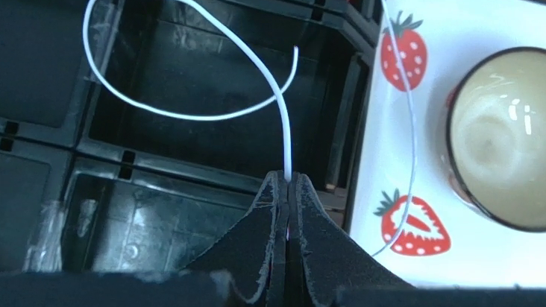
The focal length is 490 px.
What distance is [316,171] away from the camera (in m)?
0.350

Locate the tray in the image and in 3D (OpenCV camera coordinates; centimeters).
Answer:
(479, 21), at (17.3, -11.1, 39.4)

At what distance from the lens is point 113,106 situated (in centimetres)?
32.3

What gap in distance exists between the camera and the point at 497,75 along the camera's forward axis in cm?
34.5

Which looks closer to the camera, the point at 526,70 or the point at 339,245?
the point at 339,245

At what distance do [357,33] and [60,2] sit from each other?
216 millimetres

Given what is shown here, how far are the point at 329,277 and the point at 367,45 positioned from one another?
0.287 metres

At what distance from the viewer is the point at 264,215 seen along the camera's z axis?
0.352 ft

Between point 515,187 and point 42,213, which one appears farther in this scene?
point 515,187

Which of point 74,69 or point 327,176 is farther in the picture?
point 74,69

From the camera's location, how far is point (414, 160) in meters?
0.382

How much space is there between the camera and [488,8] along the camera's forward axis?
393 mm

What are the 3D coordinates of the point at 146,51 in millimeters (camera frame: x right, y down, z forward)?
(-94, -77, 361)

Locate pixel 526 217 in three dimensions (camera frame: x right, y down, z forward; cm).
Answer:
(17.9, 4.5, 33.5)

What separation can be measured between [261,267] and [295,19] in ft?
0.805

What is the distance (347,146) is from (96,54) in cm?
17.4

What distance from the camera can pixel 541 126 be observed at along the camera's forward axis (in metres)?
0.364

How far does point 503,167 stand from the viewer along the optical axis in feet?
1.246
